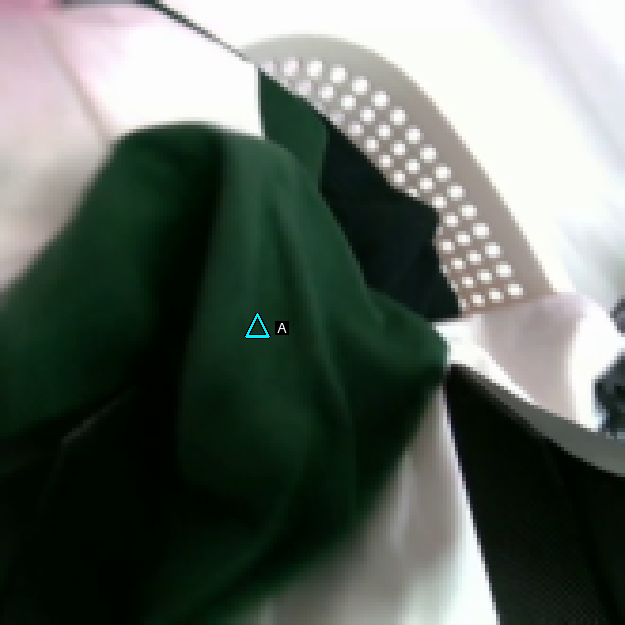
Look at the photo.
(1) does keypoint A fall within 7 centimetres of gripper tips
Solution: Yes
